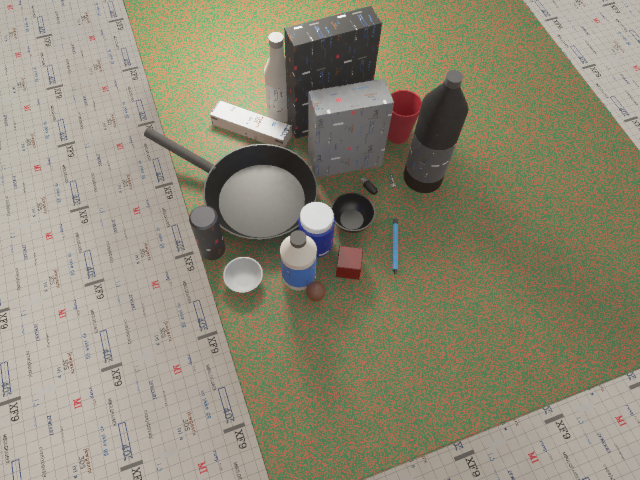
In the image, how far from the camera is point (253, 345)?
1101mm

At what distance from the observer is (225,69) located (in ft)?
4.717

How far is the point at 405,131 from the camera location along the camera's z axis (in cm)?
129.4

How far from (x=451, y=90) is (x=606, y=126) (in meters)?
0.567

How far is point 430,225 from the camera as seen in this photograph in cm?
123.7

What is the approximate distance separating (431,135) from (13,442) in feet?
5.533

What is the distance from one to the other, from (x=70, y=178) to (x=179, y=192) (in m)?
0.460

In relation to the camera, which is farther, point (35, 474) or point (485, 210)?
point (35, 474)

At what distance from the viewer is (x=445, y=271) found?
118.6 centimetres

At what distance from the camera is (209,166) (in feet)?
4.071

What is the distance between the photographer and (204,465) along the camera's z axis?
187.4 cm

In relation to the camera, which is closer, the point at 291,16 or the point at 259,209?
the point at 259,209

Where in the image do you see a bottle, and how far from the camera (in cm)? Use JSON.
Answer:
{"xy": [298, 260], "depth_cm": 105.6}

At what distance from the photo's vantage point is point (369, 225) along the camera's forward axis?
46.92 inches

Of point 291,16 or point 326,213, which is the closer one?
point 326,213

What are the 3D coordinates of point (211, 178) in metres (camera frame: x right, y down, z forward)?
(-0.232, -0.132, 1.237)

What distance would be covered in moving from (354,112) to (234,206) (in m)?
0.329

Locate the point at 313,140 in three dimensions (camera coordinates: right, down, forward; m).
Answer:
(-0.013, -0.206, 1.199)
